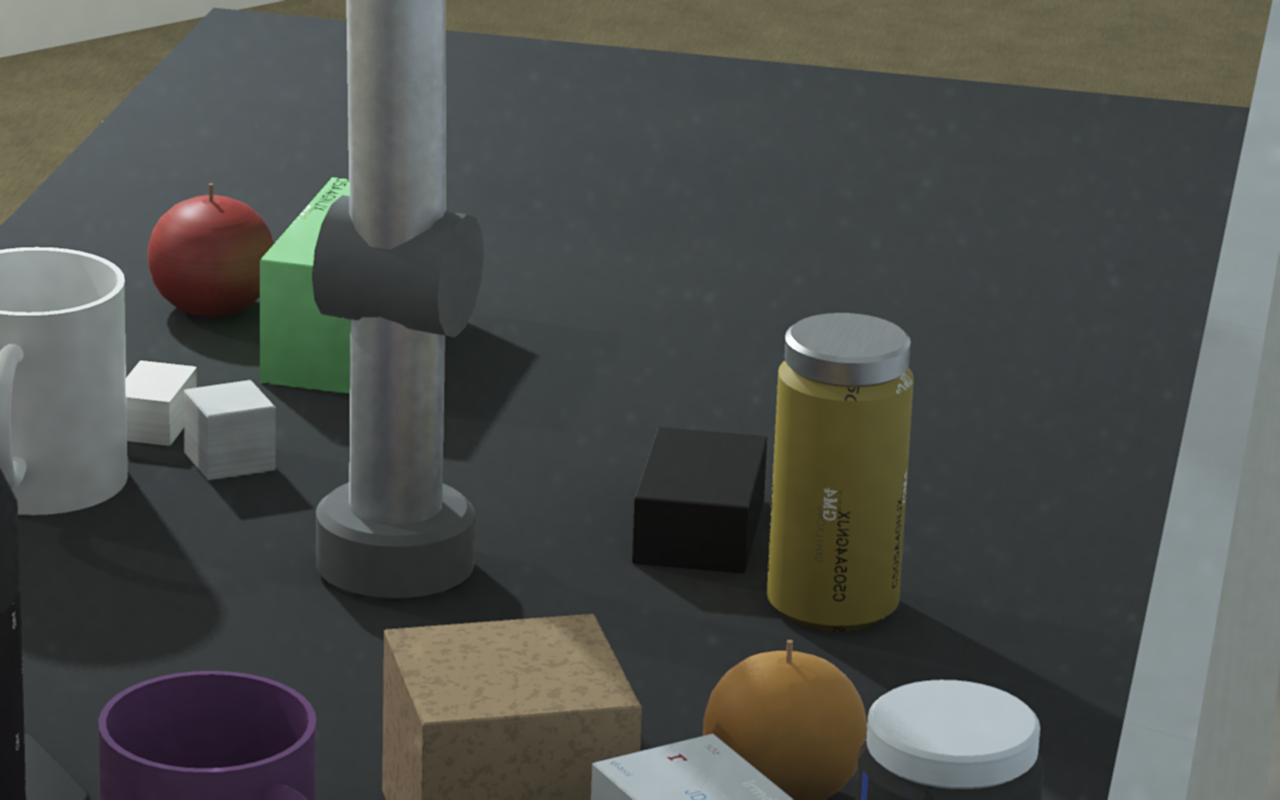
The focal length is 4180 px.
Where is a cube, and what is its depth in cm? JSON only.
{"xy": [229, 430], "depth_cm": 211.0}
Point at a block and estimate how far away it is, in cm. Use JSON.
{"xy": [157, 401], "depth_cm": 214.7}
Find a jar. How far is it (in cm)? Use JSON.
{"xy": [950, 745], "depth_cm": 165.1}
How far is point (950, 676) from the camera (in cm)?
194.4
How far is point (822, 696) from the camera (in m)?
1.793
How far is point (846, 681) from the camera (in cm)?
181.1
